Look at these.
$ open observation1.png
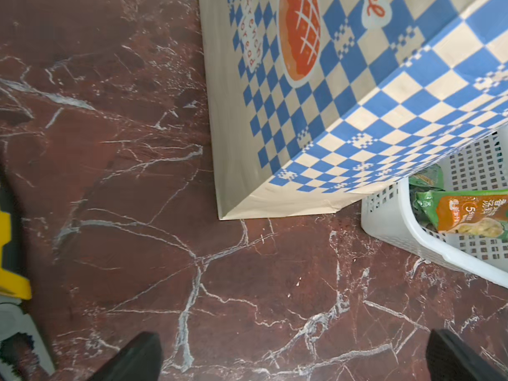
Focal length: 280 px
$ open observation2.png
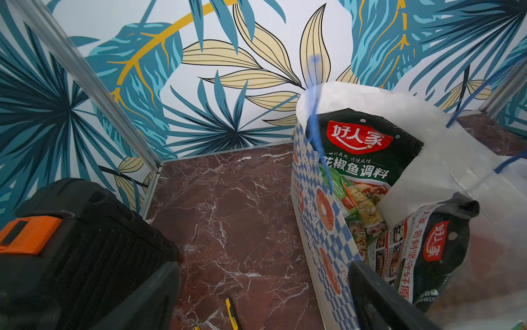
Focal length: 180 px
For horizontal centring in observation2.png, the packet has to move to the left.
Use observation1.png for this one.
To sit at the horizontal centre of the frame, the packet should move left.
